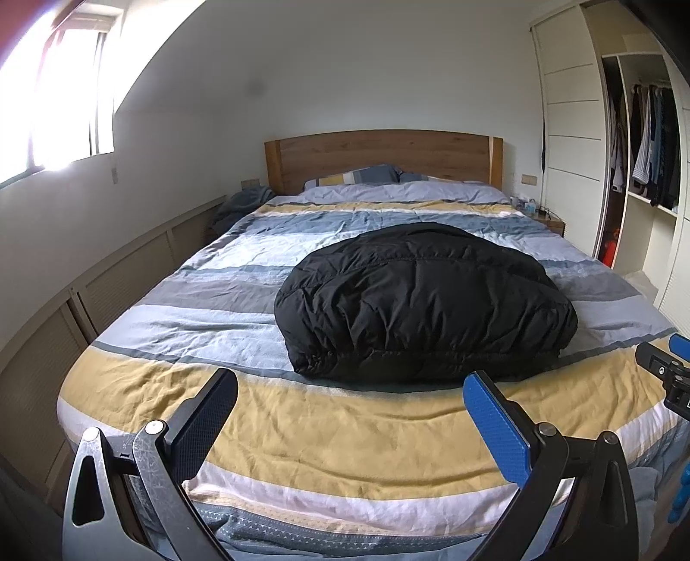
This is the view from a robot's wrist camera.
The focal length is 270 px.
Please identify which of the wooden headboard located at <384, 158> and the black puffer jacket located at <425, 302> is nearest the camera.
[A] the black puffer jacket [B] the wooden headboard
[A]

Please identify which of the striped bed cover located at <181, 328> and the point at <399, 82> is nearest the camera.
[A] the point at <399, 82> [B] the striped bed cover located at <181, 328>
[B]

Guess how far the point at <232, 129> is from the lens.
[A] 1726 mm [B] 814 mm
[A]

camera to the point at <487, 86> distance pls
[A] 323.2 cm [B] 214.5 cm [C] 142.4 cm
[C]

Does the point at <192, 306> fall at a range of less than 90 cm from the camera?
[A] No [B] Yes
[B]

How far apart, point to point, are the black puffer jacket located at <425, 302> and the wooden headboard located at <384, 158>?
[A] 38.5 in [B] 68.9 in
[B]

